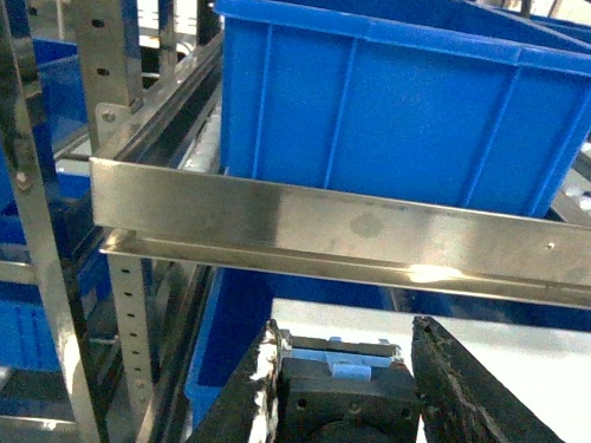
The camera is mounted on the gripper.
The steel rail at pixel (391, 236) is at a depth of 0.448 m.
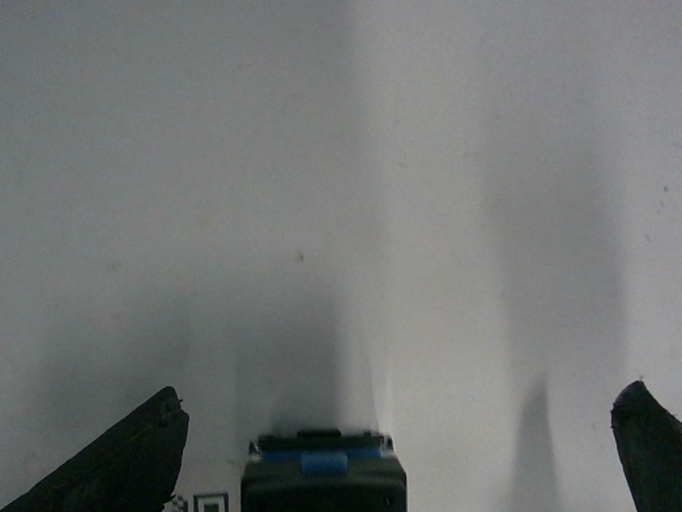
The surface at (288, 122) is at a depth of 0.130 m.
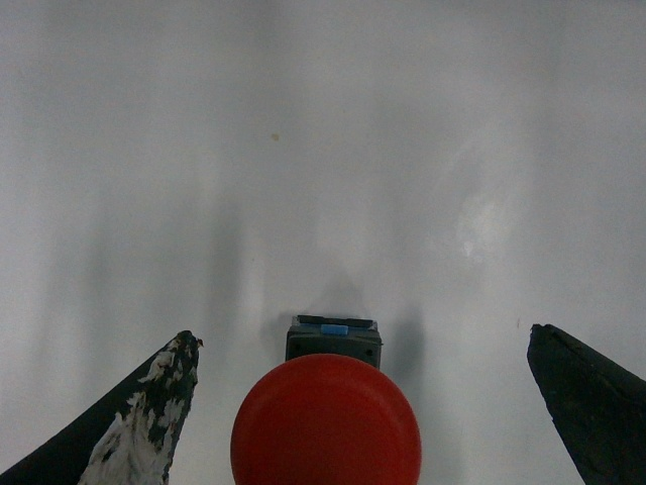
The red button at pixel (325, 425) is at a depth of 0.083 m.
